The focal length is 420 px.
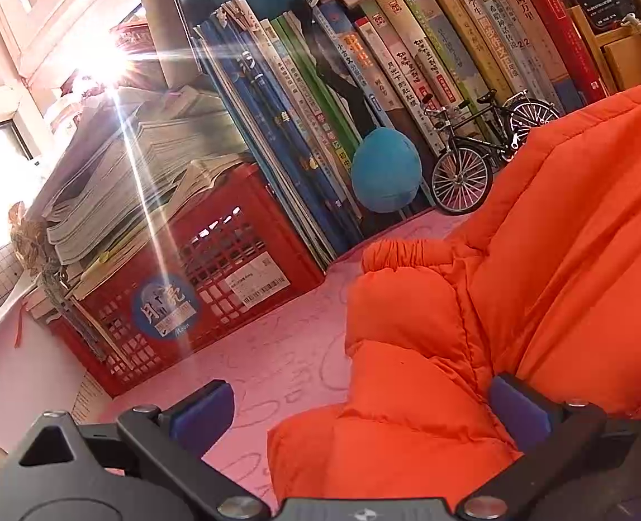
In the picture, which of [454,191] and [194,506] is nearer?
[194,506]

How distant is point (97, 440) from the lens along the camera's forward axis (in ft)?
0.265

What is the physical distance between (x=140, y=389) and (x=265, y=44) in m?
0.424

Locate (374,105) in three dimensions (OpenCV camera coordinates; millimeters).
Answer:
(51, -156, 399)

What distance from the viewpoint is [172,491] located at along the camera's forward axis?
67mm

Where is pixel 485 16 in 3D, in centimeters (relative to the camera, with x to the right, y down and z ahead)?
(16.4, -25.9, 35.7)

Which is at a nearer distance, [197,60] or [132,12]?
[197,60]

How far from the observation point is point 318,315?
1.168ft

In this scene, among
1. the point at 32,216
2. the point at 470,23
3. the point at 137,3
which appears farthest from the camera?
the point at 137,3

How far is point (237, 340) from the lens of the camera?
1.385 ft

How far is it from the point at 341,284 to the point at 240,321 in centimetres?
13.5

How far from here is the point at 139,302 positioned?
1.537 feet

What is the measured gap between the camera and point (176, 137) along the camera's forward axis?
0.375 m

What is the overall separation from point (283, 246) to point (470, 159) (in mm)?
199

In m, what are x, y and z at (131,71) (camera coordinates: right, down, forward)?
(-0.213, -0.209, 0.395)

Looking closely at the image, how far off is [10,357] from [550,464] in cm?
58.4

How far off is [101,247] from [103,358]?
19.1cm

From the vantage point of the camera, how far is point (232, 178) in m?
0.392

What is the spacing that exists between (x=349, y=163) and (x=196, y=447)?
0.336 meters

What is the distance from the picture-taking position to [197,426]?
0.351 feet

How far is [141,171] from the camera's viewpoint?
0.352m

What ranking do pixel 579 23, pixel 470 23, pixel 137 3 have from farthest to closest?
1. pixel 137 3
2. pixel 470 23
3. pixel 579 23
